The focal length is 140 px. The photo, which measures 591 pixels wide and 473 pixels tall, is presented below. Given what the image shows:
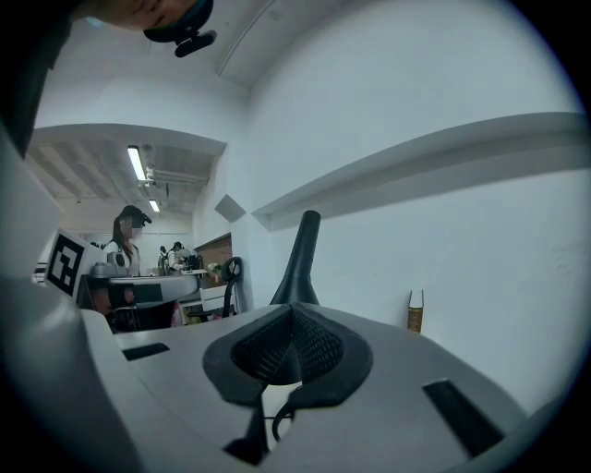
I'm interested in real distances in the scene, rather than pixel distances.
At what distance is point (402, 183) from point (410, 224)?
0.168 m

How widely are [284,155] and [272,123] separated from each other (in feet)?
1.208

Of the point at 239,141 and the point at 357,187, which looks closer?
the point at 357,187

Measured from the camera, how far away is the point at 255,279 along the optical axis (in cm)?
97.2

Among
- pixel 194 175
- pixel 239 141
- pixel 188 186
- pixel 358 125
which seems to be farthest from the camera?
pixel 188 186

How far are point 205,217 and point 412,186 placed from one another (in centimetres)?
345.9

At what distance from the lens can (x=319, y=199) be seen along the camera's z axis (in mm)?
766

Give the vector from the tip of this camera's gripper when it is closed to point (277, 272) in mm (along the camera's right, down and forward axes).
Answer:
(-127, 237, 931)

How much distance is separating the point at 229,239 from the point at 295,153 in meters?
1.808

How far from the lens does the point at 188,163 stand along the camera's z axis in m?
2.481

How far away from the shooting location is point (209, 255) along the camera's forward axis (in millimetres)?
3338

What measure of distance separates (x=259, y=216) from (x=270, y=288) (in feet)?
1.860

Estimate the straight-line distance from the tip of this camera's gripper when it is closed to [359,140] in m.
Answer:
0.571

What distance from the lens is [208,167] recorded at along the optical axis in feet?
9.081

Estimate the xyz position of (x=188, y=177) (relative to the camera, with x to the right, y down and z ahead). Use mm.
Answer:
(-2345, -1263, 2525)

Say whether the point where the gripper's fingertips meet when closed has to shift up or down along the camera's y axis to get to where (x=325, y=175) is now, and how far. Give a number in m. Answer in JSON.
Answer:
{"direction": "up", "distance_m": 0.304}

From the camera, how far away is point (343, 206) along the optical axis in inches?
26.08

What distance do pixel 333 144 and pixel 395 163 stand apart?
10.50 inches

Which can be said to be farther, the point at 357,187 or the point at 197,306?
the point at 197,306

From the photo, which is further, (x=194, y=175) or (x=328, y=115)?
(x=194, y=175)

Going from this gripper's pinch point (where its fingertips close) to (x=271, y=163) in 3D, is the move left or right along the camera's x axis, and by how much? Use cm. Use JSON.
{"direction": "left", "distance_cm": 14.0}

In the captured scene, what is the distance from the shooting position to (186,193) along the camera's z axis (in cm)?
378.2

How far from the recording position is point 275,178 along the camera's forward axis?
2.618 feet

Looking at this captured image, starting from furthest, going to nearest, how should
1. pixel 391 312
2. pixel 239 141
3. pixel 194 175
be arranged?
pixel 194 175
pixel 239 141
pixel 391 312

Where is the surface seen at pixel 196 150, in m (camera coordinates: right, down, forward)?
(-0.934, -0.803, 1.038)

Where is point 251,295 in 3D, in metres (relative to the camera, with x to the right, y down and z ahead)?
(-0.318, 0.441, 0.954)

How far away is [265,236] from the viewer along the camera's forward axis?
1.078 metres
